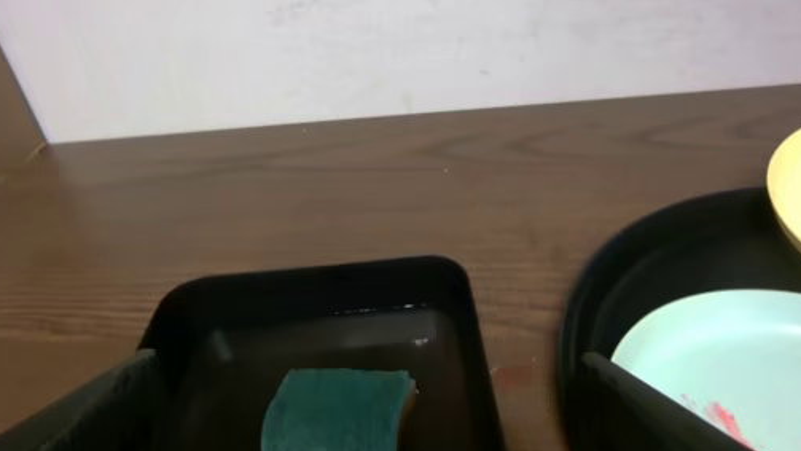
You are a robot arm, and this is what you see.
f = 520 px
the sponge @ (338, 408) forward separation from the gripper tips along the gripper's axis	107 millimeters
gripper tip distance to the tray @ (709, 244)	344 millimeters
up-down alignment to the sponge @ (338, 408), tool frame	down 128 millimeters
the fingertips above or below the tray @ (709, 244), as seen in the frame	below
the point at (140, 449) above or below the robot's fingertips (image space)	below
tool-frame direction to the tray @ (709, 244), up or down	down
